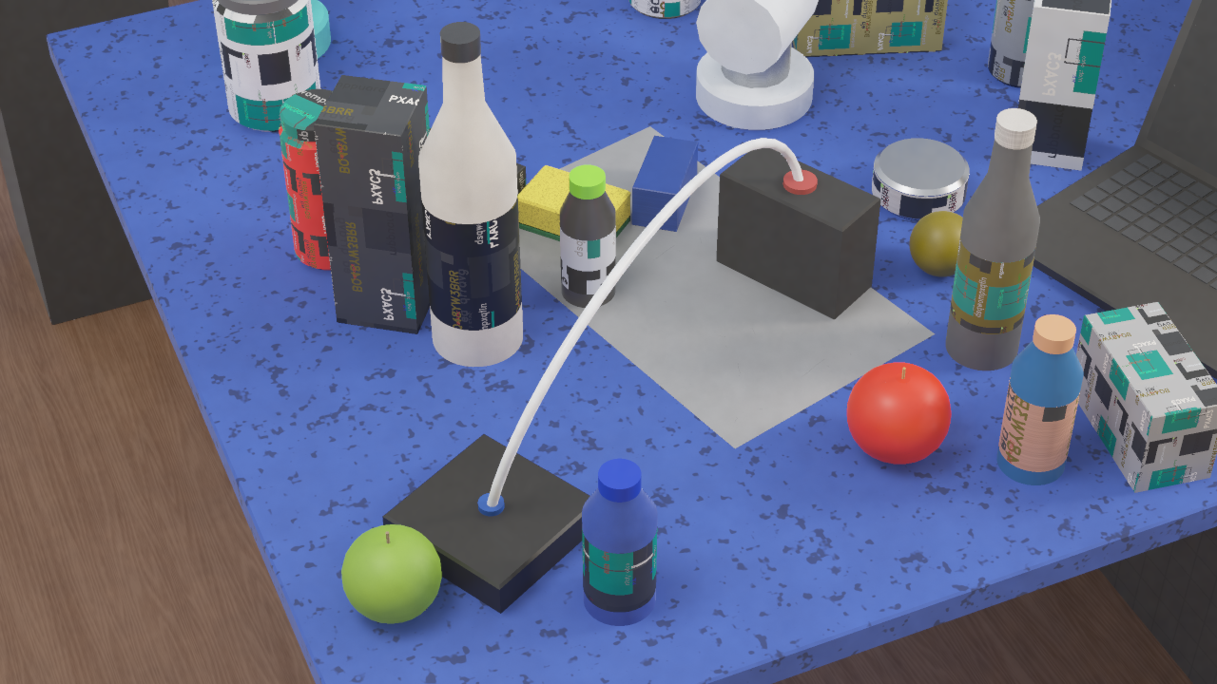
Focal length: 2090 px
- farther from viewpoint the can @ 919,178 vs the point at 75,364: the point at 75,364
- the ball @ 936,242 z-depth: 1.8 meters
- sensor-to-bottle @ 471,215 distance: 1.6 meters
- depth reading for the point at 909,18: 2.0 meters
- the box @ 1063,77 distance to camera: 1.9 meters
